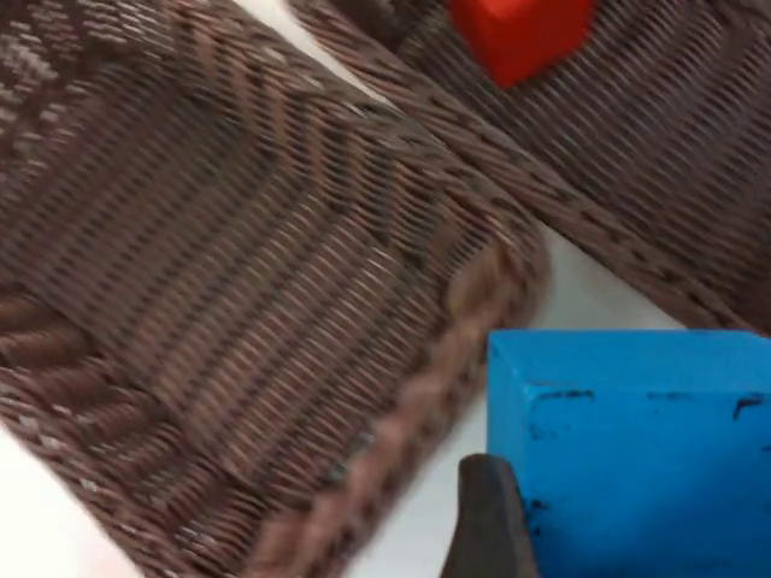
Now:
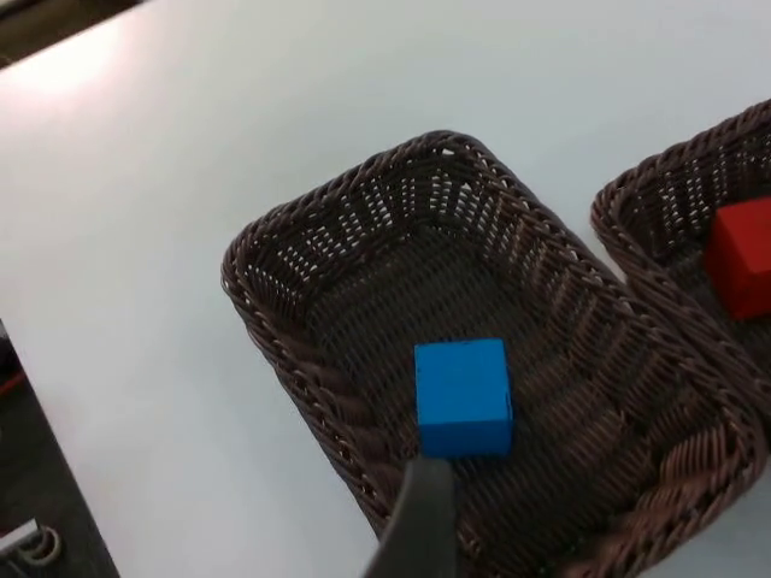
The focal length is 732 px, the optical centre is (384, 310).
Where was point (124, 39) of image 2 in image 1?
out of view
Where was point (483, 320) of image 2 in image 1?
[204, 175]
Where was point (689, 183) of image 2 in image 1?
out of view
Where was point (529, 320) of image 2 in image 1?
[261, 159]
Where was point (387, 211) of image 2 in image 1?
[41, 59]
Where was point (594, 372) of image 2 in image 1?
[348, 206]
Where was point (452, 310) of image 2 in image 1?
[161, 172]
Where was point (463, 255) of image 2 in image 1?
[160, 93]
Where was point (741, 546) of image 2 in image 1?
hidden
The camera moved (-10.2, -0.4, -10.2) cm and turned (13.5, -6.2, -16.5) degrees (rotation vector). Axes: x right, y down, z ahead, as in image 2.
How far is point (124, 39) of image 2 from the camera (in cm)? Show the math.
Match in image 1: out of view, so can't triangulate
Estimated depth ~ 68.3 cm
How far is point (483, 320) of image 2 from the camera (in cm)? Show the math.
Match in image 1: (204, 175)
Lens distortion: small
Corrected for the turn = (204, 175) rotated by (-13.5, 6.2, 16.5) degrees = (308, 315)
Parallax in x = 308 - 483 = -175 px
Pixels from centre = 308 - 384 = -76 px
Depth = (focal length * move right - pixels from centre * move ahead) / parallax = (732 * (-10.2) - (-76) * (-10.2)) / (-175) = (-7466.4 - 775.2) / (-175) = -8241.6 / (-175) = 47.1 cm
